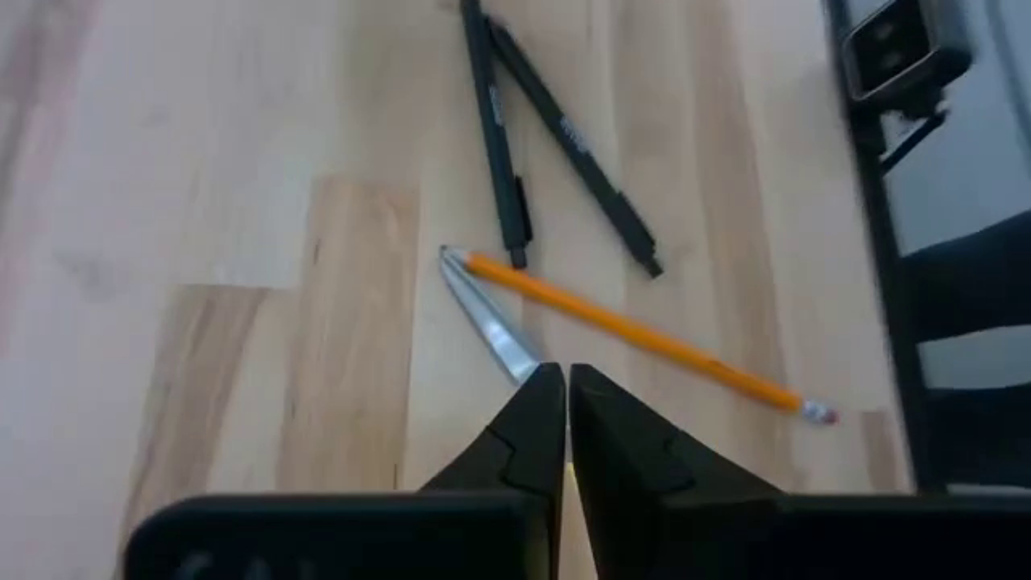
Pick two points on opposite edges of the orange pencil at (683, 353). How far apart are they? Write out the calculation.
Physical size: about 20.2 cm
Opposite edges: (442, 248), (836, 421)
Size in the image = sqrt((836 - 442)^2 + (421 - 248)^2) = 430 px
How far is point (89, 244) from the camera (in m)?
0.195
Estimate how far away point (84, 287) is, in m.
0.190
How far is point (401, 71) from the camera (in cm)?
25.5
